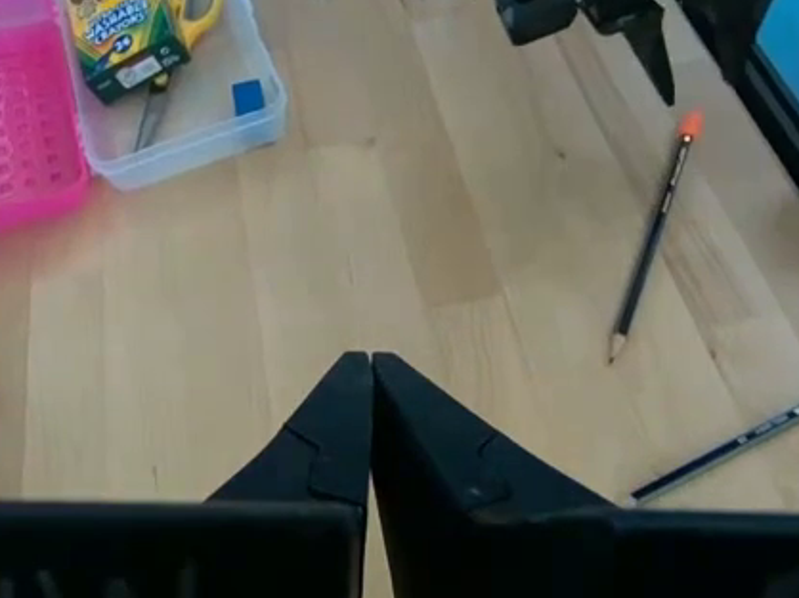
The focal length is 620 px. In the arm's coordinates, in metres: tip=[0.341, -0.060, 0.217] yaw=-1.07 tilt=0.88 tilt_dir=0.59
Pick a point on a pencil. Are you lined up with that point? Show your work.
Pencil: pixel (692, 125)
Spot straight below the gripper: (383, 543)
Gap right in the image ≈ 0.209 m
Gap up in the image ≈ 0.241 m
Image right, in the arm's axes = (cos(yaw), sin(yaw)) = (cos(-1.07), sin(-1.07)) = (0.480, -0.877)
Image up, in the arm's axes = (-sin(yaw), cos(yaw)) = (0.877, 0.480)
Move = gap right · image right + gap up · image up = 0.209 · (0.480, -0.877) + 0.241 · (0.877, 0.480) = (0.312, -0.068) m
Goal = tip + move = (0.341, -0.060) + (0.312, -0.068) = (0.653, -0.128) m
Distance to move = √(0.312² + (-0.068)²) = 0.319 m
Lined up (within 0.02 m)? 0.319 ≥ 0.02, so no
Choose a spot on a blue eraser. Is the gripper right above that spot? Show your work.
Blue eraser: pixel (245, 90)
Spot straight below the gripper: (383, 543)
Gap right in the image ≈ -0.079 m
Gap up in the image ≈ 0.291 m
Image right, in the arm's axes = (cos(yaw), sin(yaw)) = (cos(-1.07), sin(-1.07)) = (0.480, -0.877)
Image up, in the arm's axes = (-sin(yaw), cos(yaw)) = (0.877, 0.480)
Move = gap right · image right + gap up · image up = -0.079 · (0.480, -0.877) + 0.291 · (0.877, 0.480) = (0.217, 0.209) m
Goal = tip + move = (0.341, -0.060) + (0.217, 0.209) = (0.558, 0.149) m
Distance to move = √(0.217² + 0.209²) = 0.301 m
Lined up (within 0.02 m)? 0.301 ≥ 0.02, so no
